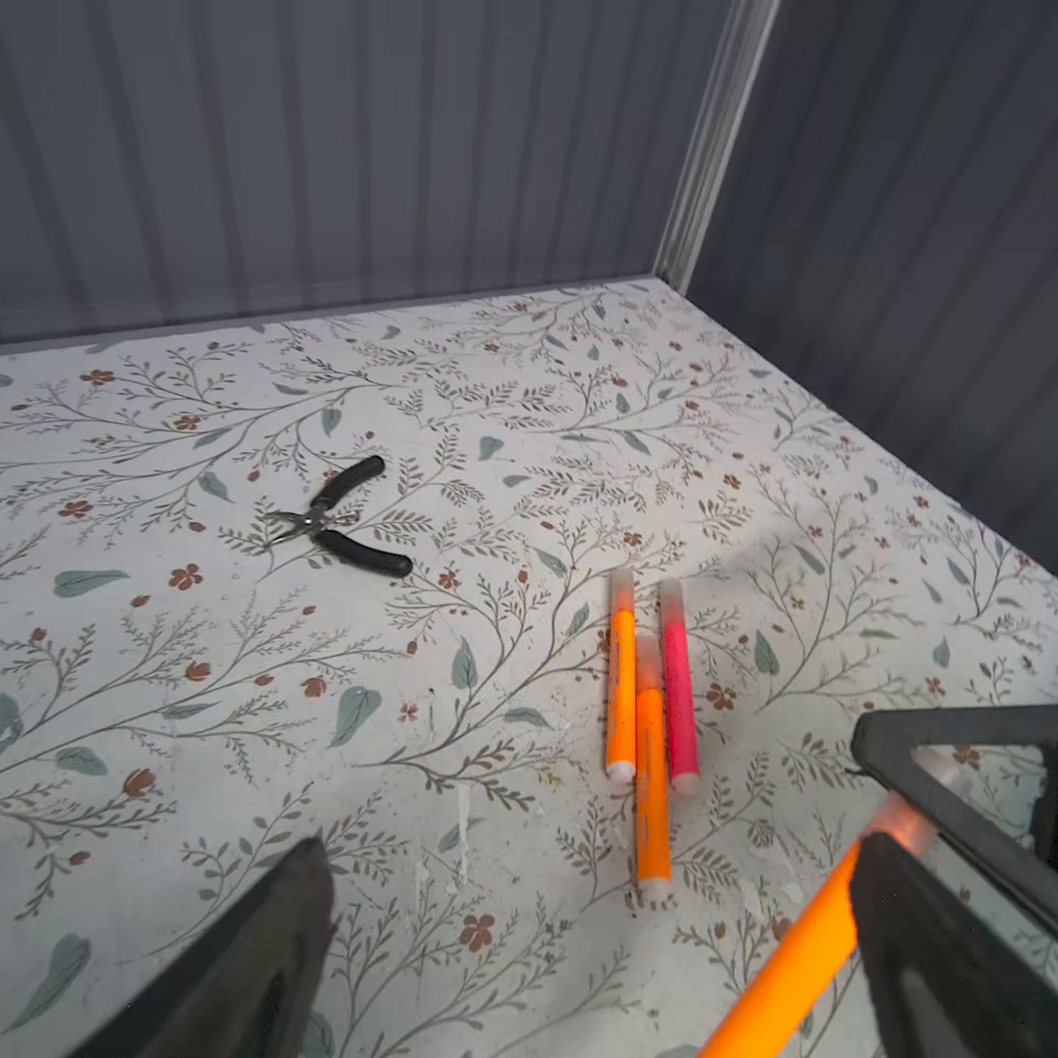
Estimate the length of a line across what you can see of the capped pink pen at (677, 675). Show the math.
True span ≈ 12.9 cm
Edge pixels: (670, 582), (686, 791)
Span in the image = √((686 − 670)² + (791 − 582)²) = 210 px
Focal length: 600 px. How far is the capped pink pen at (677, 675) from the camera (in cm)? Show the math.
Distance = focal length × true span ÷ span in the image = 600 × 12.9 ÷ 210 = 36.9 cm
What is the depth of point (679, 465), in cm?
51.5
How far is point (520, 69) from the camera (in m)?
0.56
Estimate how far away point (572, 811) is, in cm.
29.6
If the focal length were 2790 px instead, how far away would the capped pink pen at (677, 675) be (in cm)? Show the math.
Distance = focal length × true span ÷ span in the image = 2790 × 12.9 ÷ 210 = 171.4 cm
